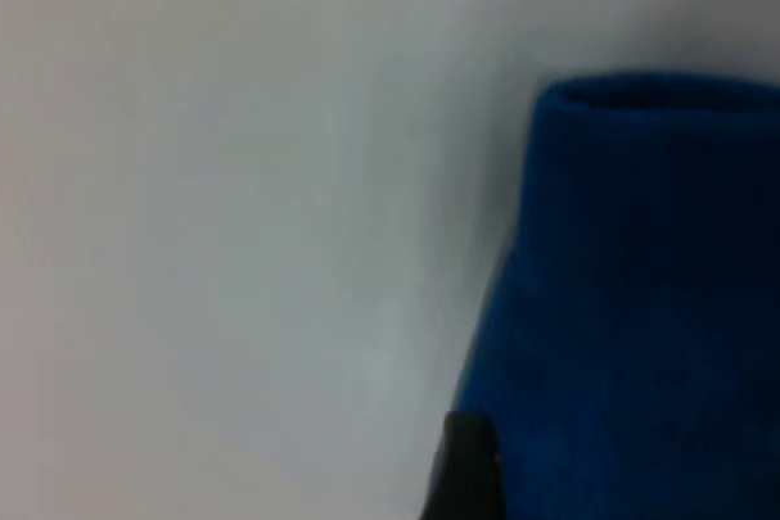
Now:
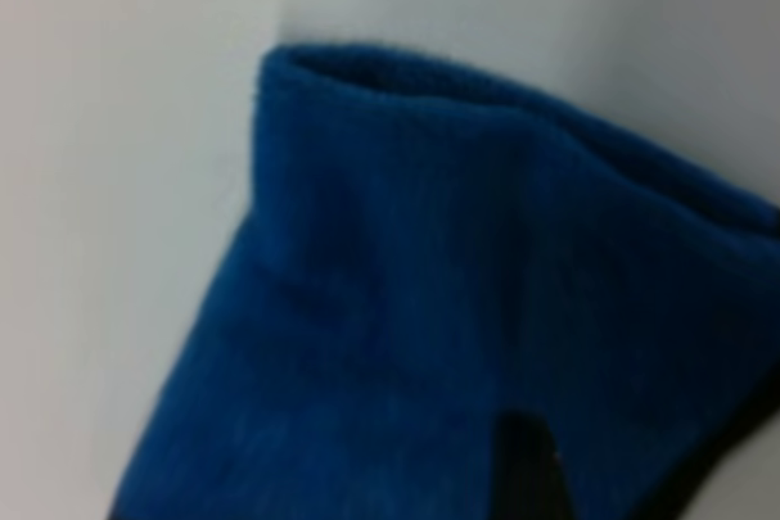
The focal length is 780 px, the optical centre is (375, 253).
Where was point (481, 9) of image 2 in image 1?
out of view
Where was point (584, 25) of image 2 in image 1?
out of view
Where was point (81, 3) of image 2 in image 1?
out of view
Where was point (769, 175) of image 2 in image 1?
out of view
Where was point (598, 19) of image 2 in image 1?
out of view
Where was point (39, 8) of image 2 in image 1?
out of view
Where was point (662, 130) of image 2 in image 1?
out of view
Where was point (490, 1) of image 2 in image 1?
out of view
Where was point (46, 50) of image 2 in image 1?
out of view
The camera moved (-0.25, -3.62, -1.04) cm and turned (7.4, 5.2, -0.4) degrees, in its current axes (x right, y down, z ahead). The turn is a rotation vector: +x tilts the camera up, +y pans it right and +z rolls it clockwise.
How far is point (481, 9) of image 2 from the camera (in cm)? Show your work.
Match in image 1: out of view, so can't triangulate
Depth by eye ≈ 14.5 cm
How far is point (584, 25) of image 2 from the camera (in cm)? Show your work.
Match in image 1: out of view, so can't triangulate
Depth by eye ≈ 14.5 cm
